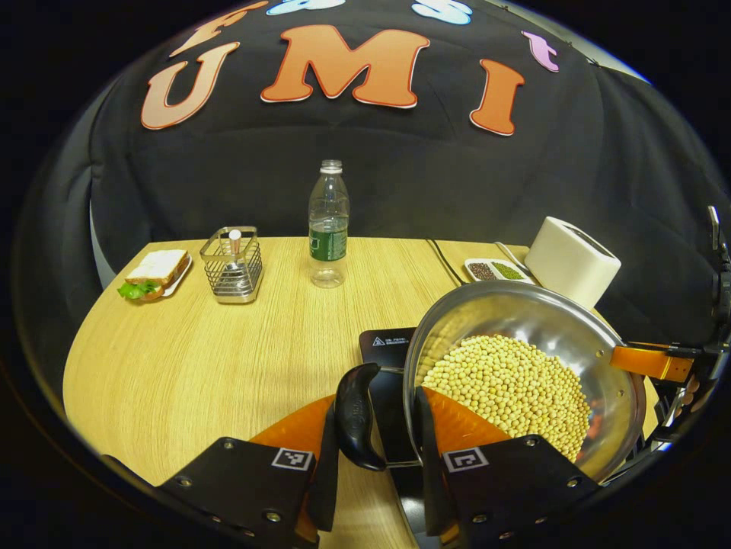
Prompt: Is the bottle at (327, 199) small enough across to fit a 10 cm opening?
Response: yes

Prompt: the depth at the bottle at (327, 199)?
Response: About 34.3 cm.

